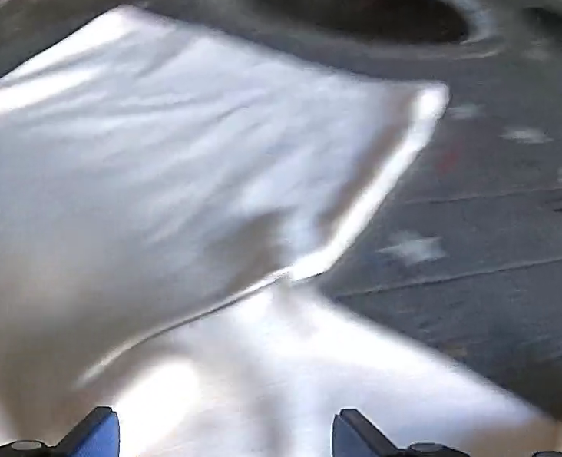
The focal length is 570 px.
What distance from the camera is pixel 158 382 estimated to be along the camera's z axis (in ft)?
0.611

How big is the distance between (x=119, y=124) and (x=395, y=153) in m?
0.157

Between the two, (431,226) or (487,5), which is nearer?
(431,226)

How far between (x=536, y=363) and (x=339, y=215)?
0.365 feet

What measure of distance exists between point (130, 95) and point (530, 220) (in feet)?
0.814

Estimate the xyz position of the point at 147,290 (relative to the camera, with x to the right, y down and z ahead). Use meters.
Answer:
(-0.054, 0.025, 0.225)

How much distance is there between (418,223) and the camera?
27.6cm

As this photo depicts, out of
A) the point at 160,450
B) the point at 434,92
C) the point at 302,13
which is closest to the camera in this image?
the point at 160,450

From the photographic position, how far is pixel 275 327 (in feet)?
0.682

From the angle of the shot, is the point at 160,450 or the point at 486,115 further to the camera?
the point at 486,115

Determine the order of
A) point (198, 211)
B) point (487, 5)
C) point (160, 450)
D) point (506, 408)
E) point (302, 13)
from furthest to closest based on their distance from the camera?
point (487, 5), point (302, 13), point (198, 211), point (506, 408), point (160, 450)

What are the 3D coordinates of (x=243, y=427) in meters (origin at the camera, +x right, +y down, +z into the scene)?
(-0.012, 0.066, 0.182)

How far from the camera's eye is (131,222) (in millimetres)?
256

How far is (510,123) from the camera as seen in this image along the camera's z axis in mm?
365

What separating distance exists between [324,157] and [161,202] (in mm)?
91

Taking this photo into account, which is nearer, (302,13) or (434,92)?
(434,92)

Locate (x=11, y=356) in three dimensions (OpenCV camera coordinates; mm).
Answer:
(-102, 48, 195)

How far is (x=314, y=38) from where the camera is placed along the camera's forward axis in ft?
1.473

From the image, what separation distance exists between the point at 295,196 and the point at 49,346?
135mm

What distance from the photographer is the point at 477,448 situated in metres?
0.185

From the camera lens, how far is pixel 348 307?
0.759 ft

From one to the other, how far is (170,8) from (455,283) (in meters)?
0.380

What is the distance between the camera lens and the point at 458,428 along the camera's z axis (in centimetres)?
19.1
